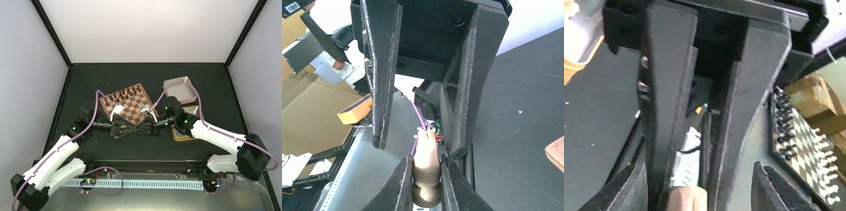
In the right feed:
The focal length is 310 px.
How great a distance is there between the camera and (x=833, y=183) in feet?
3.122

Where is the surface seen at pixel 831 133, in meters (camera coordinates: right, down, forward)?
(1.342, 0.289, 3.324)

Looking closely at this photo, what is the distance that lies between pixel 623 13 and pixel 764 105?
735 millimetres

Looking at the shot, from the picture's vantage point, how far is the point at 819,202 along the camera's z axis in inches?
32.02

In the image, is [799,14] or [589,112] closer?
[799,14]

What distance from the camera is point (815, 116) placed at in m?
3.232

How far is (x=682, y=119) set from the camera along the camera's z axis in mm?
109

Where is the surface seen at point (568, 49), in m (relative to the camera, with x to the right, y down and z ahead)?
(-0.188, -0.077, 0.411)

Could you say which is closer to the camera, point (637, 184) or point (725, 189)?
point (637, 184)

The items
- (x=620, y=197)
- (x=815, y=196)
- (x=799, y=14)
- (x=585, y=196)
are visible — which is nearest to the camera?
(x=620, y=197)

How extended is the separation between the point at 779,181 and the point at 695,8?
71mm

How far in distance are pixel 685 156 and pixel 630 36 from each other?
0.372 metres

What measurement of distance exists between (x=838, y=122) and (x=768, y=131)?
107.09 inches

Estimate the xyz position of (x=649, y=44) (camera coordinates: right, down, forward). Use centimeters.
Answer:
(-2.0, -2.2, 10.9)

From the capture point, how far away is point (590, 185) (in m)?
0.359

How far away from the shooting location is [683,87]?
10.9cm

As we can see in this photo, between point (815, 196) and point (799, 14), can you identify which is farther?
point (815, 196)

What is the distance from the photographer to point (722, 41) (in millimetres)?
135

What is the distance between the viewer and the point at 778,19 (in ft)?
0.398

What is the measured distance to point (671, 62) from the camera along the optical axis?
109mm

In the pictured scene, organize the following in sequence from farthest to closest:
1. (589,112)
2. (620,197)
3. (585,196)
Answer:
1. (589,112)
2. (585,196)
3. (620,197)

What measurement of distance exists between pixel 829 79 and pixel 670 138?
3.148 m

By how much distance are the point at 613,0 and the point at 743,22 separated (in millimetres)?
60
